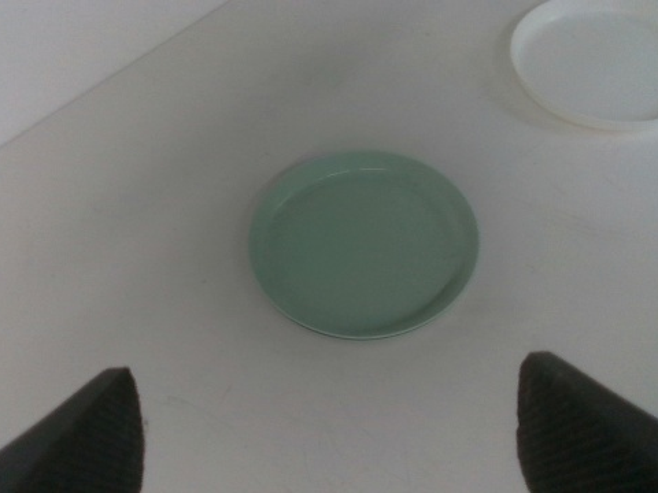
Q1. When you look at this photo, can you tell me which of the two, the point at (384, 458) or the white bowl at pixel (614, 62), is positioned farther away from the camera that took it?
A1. The white bowl at pixel (614, 62) sits farther back.

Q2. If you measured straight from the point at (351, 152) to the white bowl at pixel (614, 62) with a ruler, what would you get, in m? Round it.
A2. roughly 0.29 m

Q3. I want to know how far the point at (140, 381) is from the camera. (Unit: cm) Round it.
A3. About 47 cm from the camera.

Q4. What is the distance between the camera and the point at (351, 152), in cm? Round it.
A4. 58 cm.

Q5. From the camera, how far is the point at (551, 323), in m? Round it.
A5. Around 0.47 m.

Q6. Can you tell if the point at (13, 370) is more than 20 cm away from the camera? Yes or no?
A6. yes

